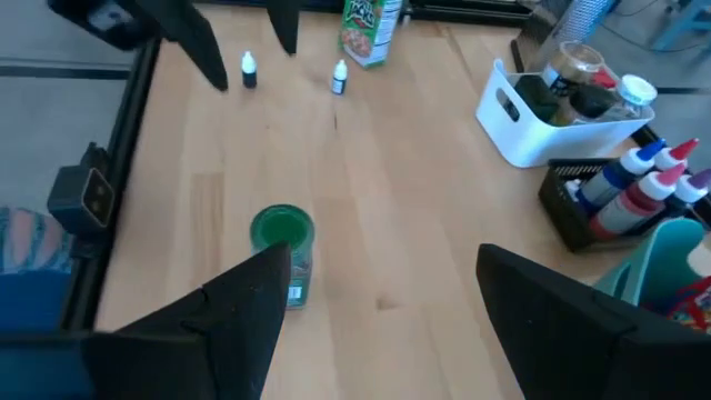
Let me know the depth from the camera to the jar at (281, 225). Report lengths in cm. 25.2 centimetres.
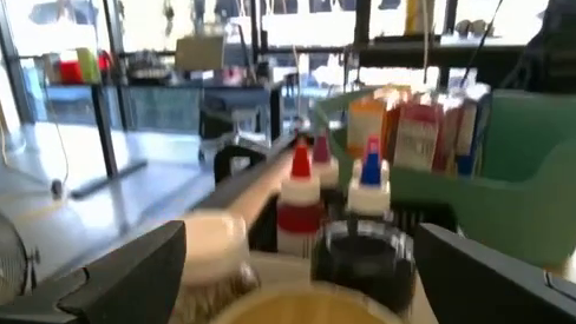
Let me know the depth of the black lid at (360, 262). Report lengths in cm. 15.0 centimetres.
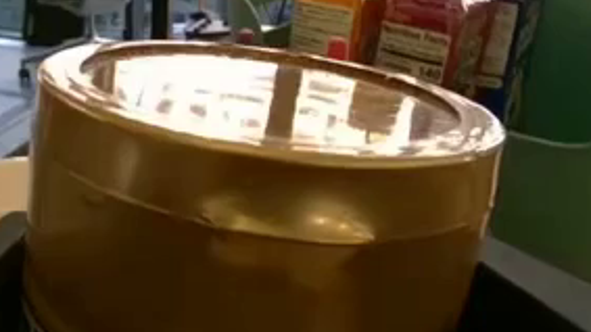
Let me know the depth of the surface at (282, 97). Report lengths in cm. 9.3 centimetres.
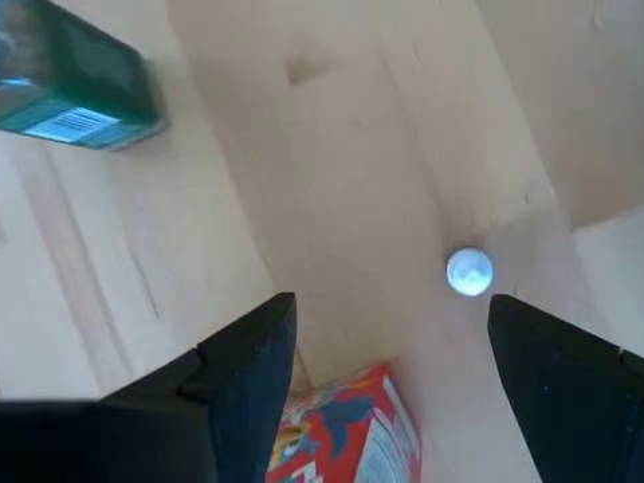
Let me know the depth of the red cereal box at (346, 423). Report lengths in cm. 15.5 centimetres.
